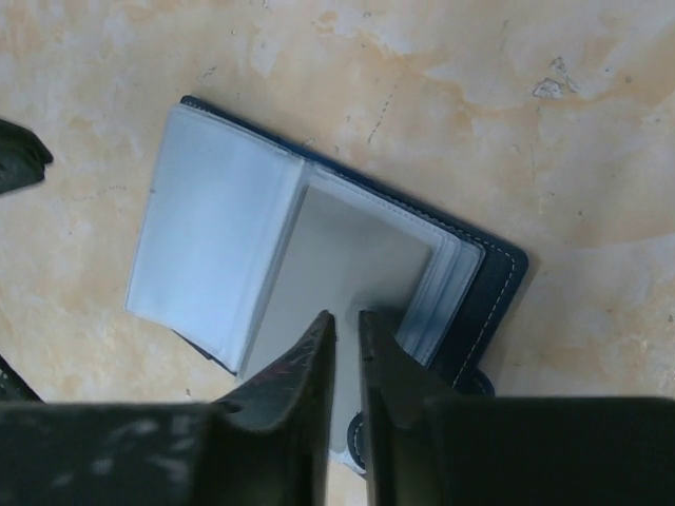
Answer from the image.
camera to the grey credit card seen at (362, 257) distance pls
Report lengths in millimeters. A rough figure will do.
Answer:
Approximately 155 millimeters
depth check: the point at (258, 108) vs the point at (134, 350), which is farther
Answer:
The point at (134, 350)
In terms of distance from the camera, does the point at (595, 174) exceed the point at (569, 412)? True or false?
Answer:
True
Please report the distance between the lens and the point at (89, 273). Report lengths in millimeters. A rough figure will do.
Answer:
Approximately 259 millimeters
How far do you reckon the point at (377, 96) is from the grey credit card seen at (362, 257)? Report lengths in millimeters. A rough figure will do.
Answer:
Approximately 56 millimeters
